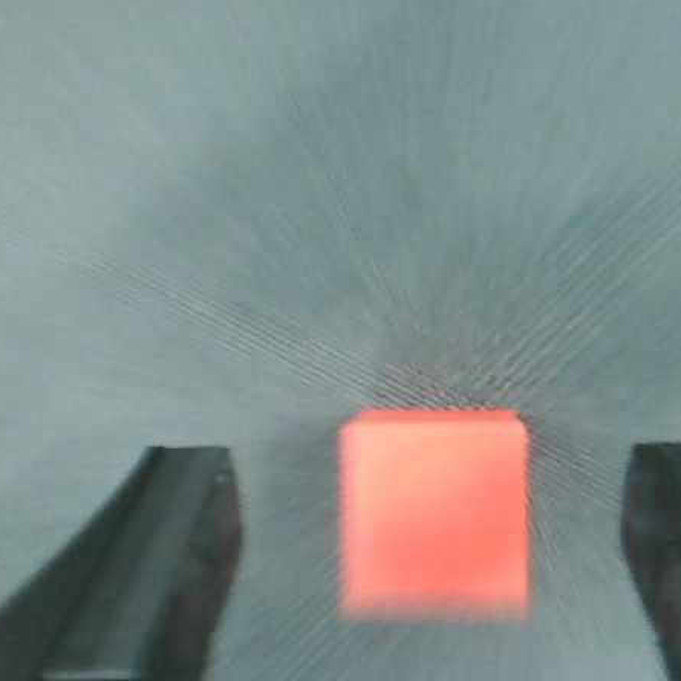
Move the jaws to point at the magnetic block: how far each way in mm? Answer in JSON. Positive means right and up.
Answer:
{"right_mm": 3, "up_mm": -32}
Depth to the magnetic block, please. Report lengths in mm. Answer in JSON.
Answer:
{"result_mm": 173}
